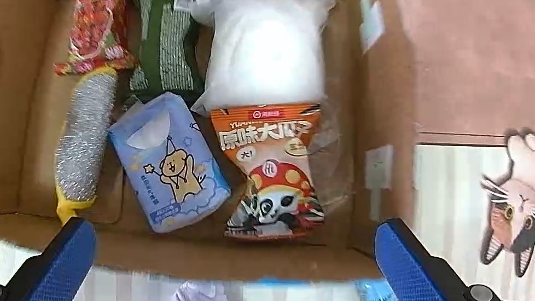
### Determine the length of the blue tissue pack seen at (171, 168).
Options: 5.1 cm | 8.9 cm
8.9 cm

### What's the range from the camera to the orange panda snack bag seen at (265, 140)?
Options: 22.8 cm | 49.5 cm
22.8 cm

